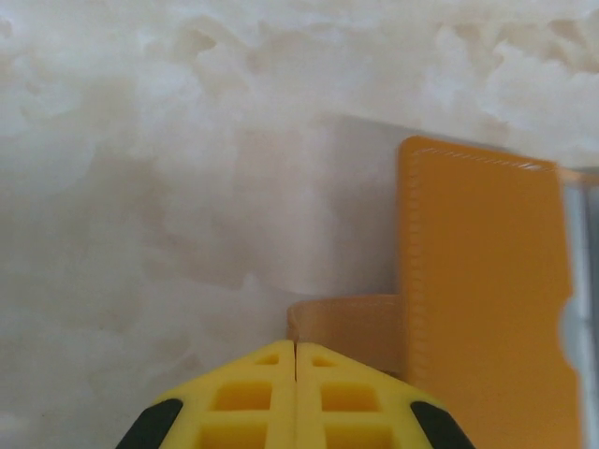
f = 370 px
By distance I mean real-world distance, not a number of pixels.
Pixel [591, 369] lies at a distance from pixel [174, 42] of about 0.17 meters.
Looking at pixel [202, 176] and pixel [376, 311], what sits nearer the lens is pixel [376, 311].
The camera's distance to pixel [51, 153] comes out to 0.12 meters.
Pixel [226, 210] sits 0.12 meters from the camera.
